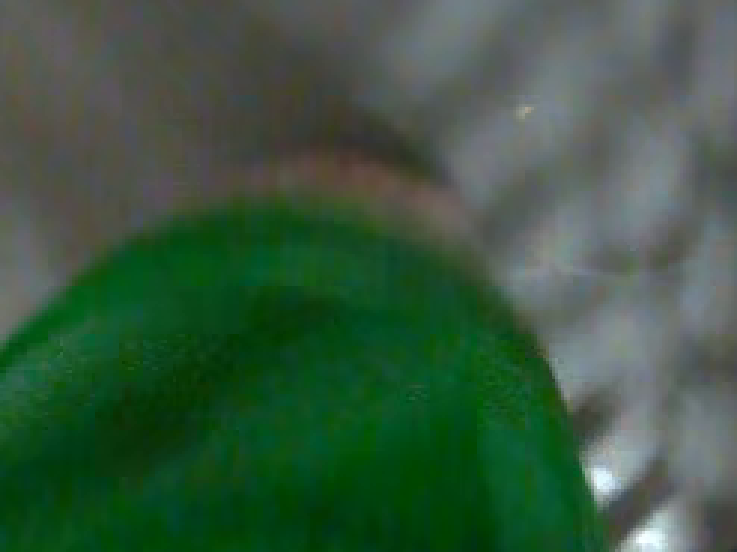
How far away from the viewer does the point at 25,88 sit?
16.9 cm

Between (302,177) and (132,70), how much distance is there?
35 mm

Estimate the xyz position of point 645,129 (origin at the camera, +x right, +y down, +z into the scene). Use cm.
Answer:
(4.8, -2.5, 16.8)

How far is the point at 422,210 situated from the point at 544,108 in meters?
0.027

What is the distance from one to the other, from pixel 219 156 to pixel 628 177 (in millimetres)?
72

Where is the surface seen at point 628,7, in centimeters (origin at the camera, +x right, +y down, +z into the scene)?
(4.3, -4.5, 16.3)

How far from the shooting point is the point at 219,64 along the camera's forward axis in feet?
0.547

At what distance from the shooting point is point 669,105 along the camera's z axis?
0.547 feet

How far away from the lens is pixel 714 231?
0.566ft

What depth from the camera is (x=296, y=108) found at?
0.169 m

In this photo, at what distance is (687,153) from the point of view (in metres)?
0.169

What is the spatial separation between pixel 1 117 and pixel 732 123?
12.8 centimetres

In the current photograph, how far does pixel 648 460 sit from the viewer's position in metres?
0.185

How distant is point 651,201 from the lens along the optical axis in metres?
0.171

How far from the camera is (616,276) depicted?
17.5cm

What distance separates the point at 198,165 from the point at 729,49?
0.305 feet

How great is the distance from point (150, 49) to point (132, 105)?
0.034ft

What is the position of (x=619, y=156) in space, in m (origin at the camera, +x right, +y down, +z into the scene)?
(0.043, -0.021, 0.169)
